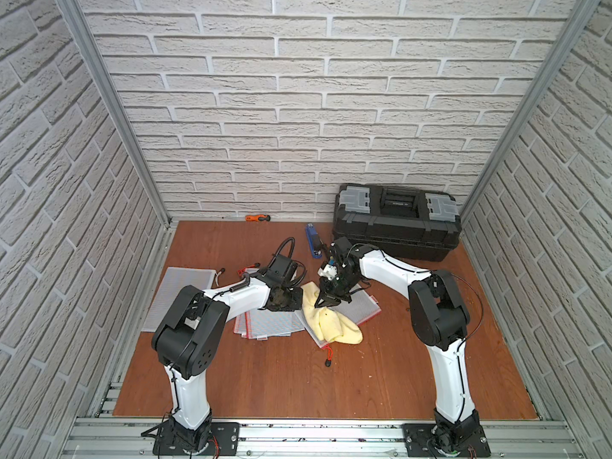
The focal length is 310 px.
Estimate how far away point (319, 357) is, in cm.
89.5
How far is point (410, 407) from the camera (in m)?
0.813
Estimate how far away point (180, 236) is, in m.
1.186
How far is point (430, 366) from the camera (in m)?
0.652
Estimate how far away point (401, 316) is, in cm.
97.5
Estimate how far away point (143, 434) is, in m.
0.719
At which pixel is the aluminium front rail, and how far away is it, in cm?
(281, 442), 76.6 cm
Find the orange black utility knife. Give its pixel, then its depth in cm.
(249, 216), 124.3 cm
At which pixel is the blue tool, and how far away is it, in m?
(317, 243), 1.081 m
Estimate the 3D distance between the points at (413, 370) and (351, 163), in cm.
68.7
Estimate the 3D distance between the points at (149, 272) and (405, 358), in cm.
91.5
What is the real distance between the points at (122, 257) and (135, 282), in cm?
12.1
